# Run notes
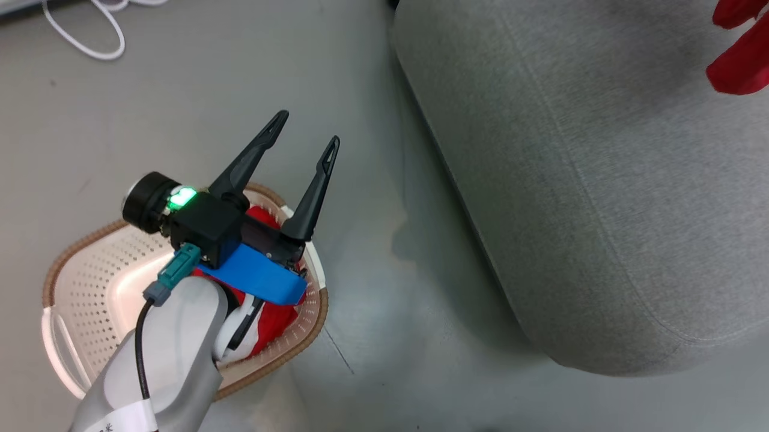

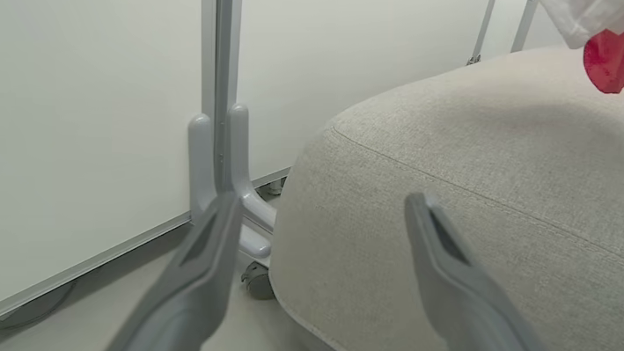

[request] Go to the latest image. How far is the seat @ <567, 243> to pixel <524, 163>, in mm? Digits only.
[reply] 78
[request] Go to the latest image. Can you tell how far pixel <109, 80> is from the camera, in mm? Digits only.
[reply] 515
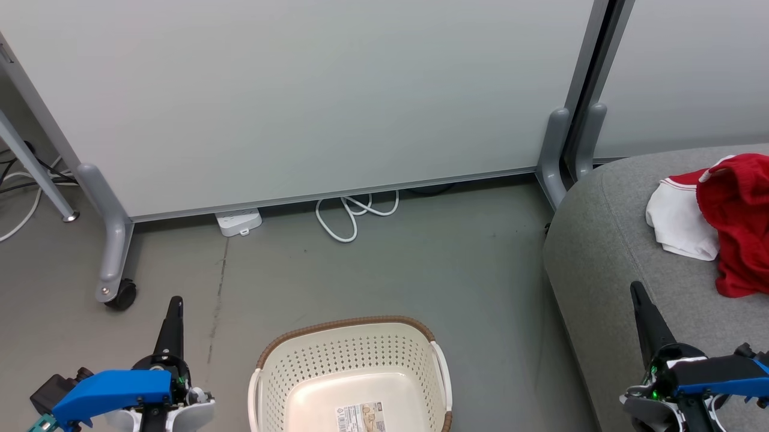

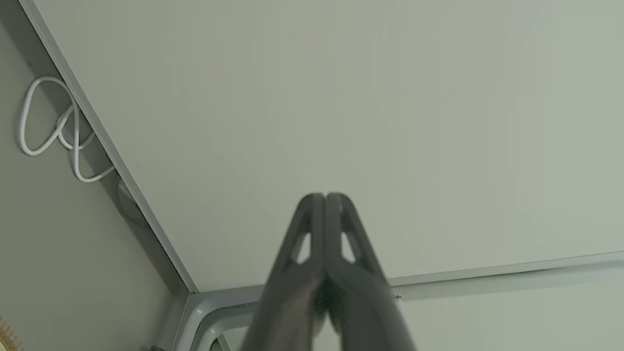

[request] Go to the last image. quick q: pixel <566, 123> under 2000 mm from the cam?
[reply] Yep
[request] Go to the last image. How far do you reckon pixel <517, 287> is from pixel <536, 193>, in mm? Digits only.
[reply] 237
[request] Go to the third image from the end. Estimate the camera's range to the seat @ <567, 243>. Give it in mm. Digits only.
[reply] 294
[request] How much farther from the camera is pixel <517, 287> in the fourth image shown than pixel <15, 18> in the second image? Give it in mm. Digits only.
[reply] 442
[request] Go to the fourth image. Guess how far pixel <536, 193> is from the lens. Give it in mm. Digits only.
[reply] 733
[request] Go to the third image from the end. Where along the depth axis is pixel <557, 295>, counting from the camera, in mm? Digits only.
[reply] 291
